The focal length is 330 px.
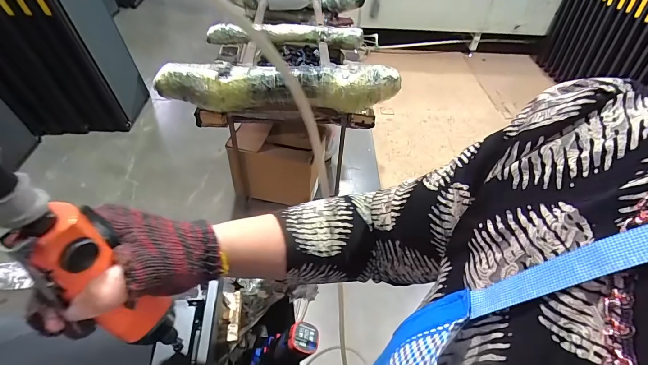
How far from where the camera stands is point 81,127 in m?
2.33

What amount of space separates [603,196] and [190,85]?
122.4cm

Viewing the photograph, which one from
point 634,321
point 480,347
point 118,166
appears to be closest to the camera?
point 634,321

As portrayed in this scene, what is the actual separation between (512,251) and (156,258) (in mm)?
249

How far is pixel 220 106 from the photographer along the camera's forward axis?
1.25 meters

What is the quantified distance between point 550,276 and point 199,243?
0.838 feet

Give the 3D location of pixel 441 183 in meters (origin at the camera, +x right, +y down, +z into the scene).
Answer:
(0.110, 0.001, 0.302)

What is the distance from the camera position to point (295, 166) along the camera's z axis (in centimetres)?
165.2

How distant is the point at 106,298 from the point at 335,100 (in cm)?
110.6

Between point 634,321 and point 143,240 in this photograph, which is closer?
point 634,321

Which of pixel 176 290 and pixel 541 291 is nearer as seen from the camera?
pixel 541 291

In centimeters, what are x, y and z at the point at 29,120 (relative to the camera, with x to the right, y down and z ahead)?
(-185.3, -39.2, 216.8)

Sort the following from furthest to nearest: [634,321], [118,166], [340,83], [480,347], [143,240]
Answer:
1. [118,166]
2. [340,83]
3. [143,240]
4. [480,347]
5. [634,321]

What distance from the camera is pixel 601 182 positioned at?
0.19m

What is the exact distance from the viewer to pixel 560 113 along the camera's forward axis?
217 millimetres

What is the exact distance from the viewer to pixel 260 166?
1.62 metres

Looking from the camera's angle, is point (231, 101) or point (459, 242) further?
point (231, 101)

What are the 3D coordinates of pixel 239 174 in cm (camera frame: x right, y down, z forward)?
(-41.1, -4.0, 163.9)

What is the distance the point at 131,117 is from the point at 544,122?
2699mm

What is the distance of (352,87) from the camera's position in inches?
46.61

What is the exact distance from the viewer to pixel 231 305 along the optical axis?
47.0cm

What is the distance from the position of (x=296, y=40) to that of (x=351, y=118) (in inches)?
19.73

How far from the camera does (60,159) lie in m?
1.96
